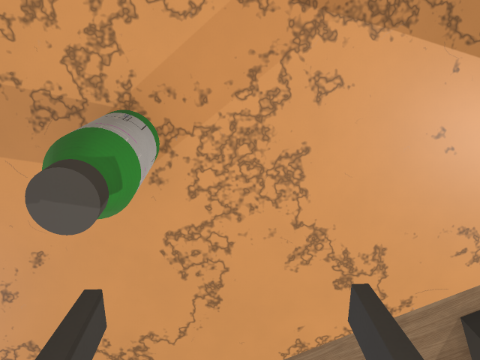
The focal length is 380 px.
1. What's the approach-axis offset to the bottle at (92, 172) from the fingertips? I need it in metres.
~0.060 metres.
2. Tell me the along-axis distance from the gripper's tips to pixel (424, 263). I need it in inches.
~6.7 inches.
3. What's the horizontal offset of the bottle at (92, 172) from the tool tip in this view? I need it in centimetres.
5.7 centimetres left.
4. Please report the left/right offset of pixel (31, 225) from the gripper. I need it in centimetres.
14.4 centimetres left.
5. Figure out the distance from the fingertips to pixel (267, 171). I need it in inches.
~6.7 inches.
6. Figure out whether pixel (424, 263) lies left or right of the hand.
Right.
